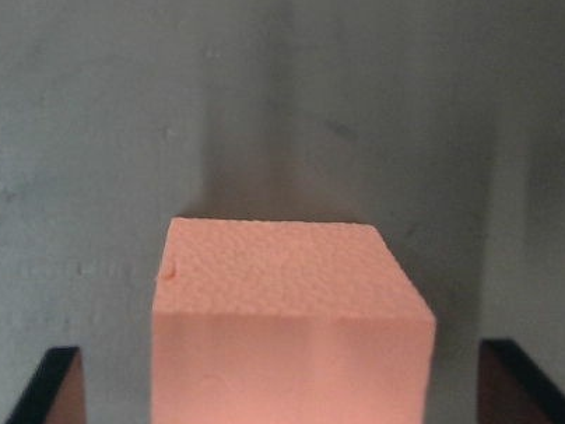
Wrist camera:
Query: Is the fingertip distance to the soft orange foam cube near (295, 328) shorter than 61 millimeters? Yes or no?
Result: yes
